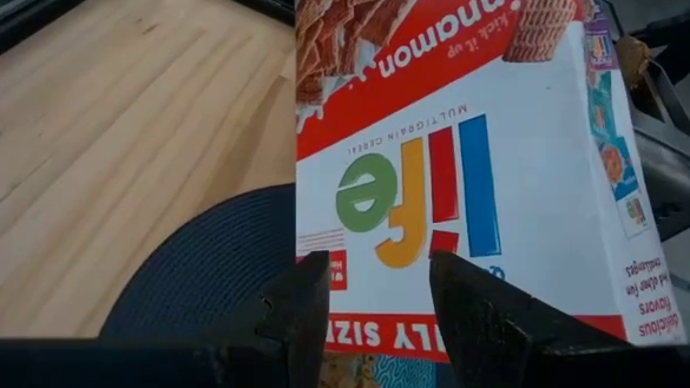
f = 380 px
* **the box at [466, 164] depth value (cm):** 19
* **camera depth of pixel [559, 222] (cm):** 16
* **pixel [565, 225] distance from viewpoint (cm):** 16
